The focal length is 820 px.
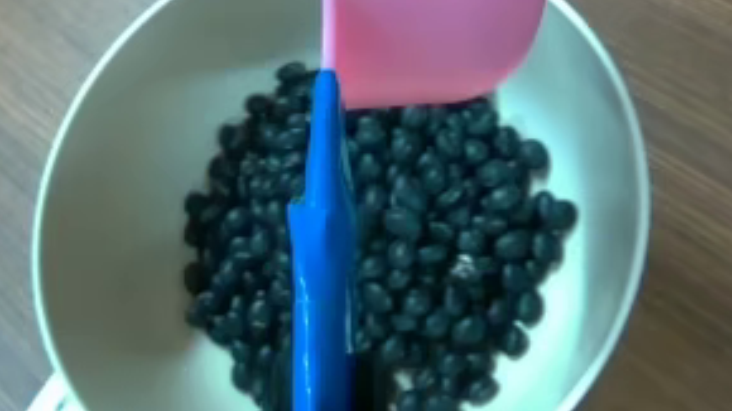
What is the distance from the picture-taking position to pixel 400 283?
0.25m

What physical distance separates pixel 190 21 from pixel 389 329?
115 mm

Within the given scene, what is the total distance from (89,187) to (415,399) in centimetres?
11.9

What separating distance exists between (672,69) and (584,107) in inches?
4.12

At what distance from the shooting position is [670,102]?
0.31 meters

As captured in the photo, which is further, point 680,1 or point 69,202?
point 680,1

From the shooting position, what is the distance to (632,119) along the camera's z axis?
20.1 cm

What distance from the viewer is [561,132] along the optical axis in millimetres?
249

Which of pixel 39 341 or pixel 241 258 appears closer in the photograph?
pixel 241 258

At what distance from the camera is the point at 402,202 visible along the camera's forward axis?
9.83 inches

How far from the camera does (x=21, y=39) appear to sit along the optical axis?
0.40 meters

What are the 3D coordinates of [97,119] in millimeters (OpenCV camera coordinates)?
(-83, -27, 250)

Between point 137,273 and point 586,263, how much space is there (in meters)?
0.14

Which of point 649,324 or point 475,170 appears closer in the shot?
point 475,170

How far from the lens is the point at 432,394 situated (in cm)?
25.1

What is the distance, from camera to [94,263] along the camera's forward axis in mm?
249

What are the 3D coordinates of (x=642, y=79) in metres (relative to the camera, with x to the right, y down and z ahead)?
(0.105, -0.048, 0.313)
